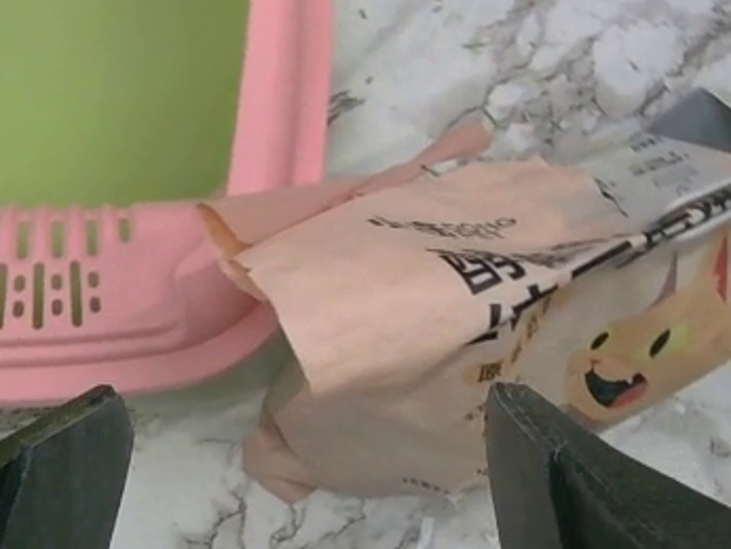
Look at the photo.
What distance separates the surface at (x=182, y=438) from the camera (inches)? The range from the camera to the surface at (x=182, y=438) is 14.7 inches.
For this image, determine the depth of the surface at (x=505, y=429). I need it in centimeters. Measured from the camera, the surface at (x=505, y=429) is 13.4 centimeters away.
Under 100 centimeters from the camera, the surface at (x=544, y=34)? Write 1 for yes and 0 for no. 1
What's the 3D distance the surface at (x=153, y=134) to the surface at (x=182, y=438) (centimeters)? The distance from the surface at (x=153, y=134) to the surface at (x=182, y=438) is 14.9 centimeters.
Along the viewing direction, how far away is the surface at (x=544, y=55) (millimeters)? In this image, the depth of the surface at (x=544, y=55) is roughly 481 millimeters.
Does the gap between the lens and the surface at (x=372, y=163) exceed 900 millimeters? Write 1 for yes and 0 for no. 0
